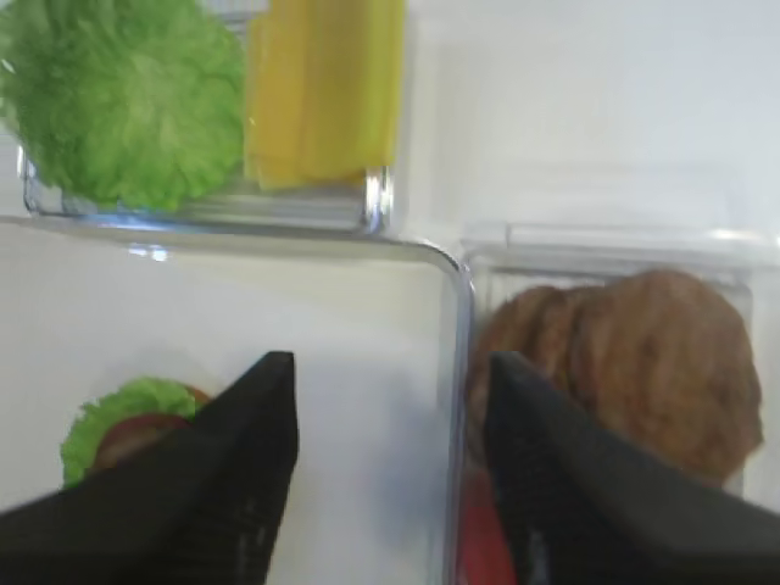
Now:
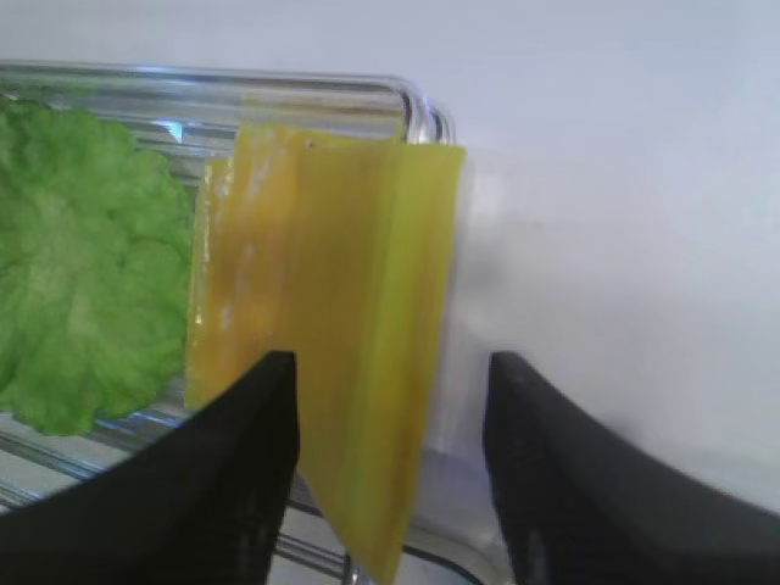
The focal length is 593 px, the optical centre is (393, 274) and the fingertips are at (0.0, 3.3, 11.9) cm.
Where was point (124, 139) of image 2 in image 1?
[194, 9]
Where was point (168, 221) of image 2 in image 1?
[225, 61]
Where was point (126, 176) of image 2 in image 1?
[195, 34]
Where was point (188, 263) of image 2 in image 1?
[240, 89]
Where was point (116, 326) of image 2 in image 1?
[193, 136]
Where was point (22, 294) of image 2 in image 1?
[124, 123]
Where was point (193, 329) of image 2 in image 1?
[248, 129]
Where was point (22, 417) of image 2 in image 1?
[128, 204]
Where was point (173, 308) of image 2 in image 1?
[231, 120]
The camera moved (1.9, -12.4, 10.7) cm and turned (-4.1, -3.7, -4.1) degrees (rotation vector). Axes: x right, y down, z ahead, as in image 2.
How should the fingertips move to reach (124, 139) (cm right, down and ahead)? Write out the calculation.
In image 1: (194, 9)
Lens distortion: small
With the camera's turn undone = (194, 9) rotated by (4.1, 3.7, 4.1) degrees = (251, -51)
Parallax in y = -51 - 139 = -190 px
Pixels from centre = -51 - 274 = -325 px
Depth = (focal length * move down - pixels from centre * move ahead) / parallax = (593 * (-12.4) - (-325) * 10.7) / (-190) = (-7353.2 - (-3477.5)) / (-190) = -3875.7 / (-190) = 20.4 cm
Right of the camera ~ -9.1 cm
Down from the camera ~ -4.6 cm
From the fingertips = (right, down, depth) - fingertips = (-9.1, -4.6, 20.4) - (0.0, 3.3, 11.9) = (-9.1, -7.9, 8.5) cm
Would the fingertips close on that exact spot? no
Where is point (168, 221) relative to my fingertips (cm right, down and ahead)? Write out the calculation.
In image 1: (225, 61)
Lens distortion: small
With the camera's turn undone = (225, 61) rotated by (4.1, 3.7, 4.1) degrees = (279, 5)
Parallax in y = 5 - 221 = -216 px
Pixels from centre = 5 - 274 = -269 px
Depth = (focal length * move down - pixels from centre * move ahead) / parallax = (593 * (-12.4) - (-269) * 10.7) / (-216) = (-7353.2 - (-2878.3)) / (-216) = -4474.9 / (-216) = 20.7 cm
Right of the camera = (x - centre x) * depth / focal length = (168 - 393) * 20.7 / 593 = -7.9 cm
Down from the camera = (y - centre y) * depth / focal length = (221 - 274) * 20.7 / 593 = -1.9 cm
From the fingertips = (right, down, depth) - fingertips = (-7.9, -1.9, 20.7) - (0.0, 3.3, 11.9) = (-7.9, -5.2, 8.8) cm
Would the fingertips close on that exact spot? no
